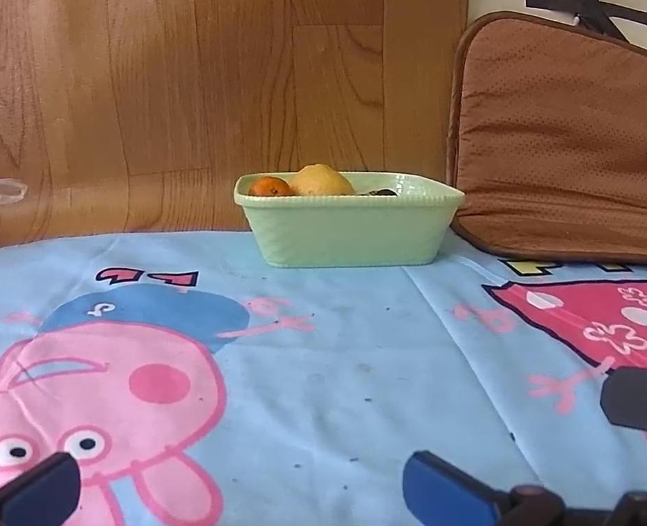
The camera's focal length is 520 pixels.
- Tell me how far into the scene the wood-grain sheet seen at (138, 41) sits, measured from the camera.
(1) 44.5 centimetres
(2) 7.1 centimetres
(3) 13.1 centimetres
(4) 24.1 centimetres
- 1
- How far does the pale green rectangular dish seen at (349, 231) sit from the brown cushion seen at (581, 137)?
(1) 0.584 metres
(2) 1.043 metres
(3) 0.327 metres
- 3
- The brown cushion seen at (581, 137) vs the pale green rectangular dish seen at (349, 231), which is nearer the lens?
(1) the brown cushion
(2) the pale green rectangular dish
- 2
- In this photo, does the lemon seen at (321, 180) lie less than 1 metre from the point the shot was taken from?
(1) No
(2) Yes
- 2
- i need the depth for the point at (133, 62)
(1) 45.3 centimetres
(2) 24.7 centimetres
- 1
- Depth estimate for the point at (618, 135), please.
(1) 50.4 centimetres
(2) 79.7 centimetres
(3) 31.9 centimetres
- 1
